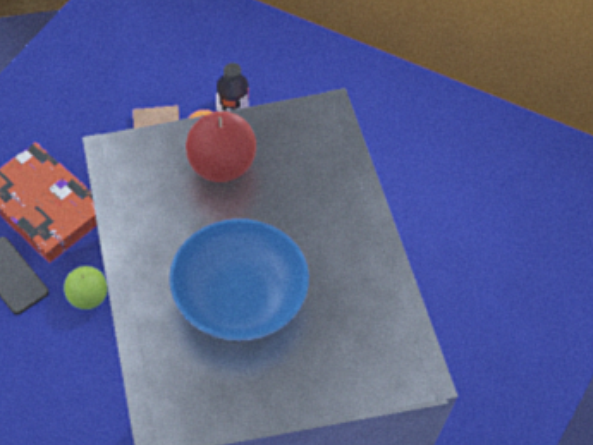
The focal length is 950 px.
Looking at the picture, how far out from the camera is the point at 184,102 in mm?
1735

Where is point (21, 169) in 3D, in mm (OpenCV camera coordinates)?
(-468, -94, 1597)

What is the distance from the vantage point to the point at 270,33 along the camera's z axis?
183.4 cm

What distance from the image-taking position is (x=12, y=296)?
4.875ft

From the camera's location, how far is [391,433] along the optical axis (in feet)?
2.532

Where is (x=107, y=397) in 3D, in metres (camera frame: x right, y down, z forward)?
(-0.282, 0.264, 1.407)

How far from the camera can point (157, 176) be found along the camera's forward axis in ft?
2.784

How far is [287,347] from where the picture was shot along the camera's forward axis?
760 millimetres

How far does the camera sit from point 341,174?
857 mm

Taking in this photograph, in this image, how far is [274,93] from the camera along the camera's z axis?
5.751 ft

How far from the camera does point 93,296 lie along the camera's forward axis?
1.449 metres

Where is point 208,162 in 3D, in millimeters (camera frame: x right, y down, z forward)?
(-73, -51, 809)
